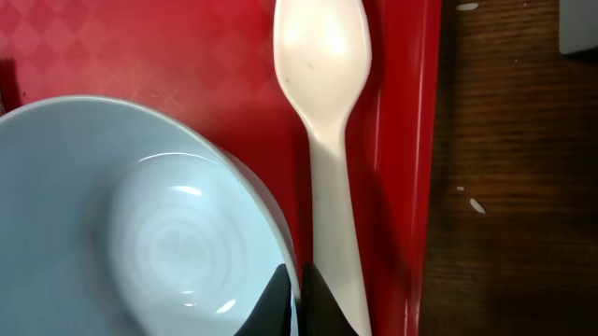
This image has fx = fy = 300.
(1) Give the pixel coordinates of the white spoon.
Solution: [321, 111]
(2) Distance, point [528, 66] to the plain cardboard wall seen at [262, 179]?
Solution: Not in frame.
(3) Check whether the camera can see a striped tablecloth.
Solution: No.
